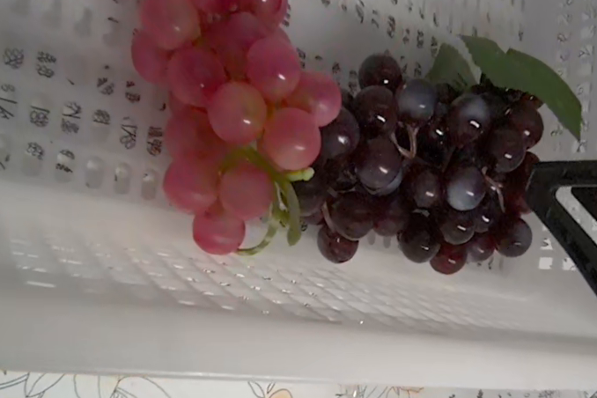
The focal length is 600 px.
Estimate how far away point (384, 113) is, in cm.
23.4
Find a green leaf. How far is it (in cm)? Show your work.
Position in the image: (515, 75)
Edges: (462, 36), (581, 114)
Apparent size = sqrt((581 - 462)^2 + (114 - 36)^2) = 142 px
Real size ≈ 6.4 cm
Depth = focal length * real size / apparent size = 600 * 6.4 / 142 = 27.0 cm
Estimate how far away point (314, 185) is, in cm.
22.6
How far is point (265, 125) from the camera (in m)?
0.195
